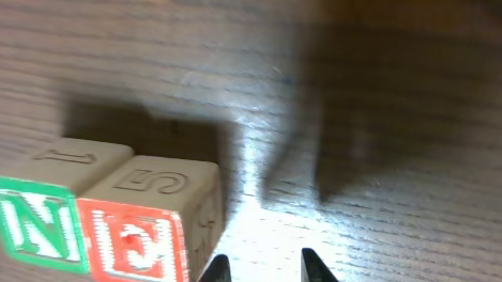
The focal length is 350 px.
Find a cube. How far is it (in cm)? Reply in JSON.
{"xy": [34, 188], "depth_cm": 9.4}
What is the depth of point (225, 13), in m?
0.094
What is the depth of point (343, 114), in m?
0.097
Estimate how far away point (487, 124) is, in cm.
8.9
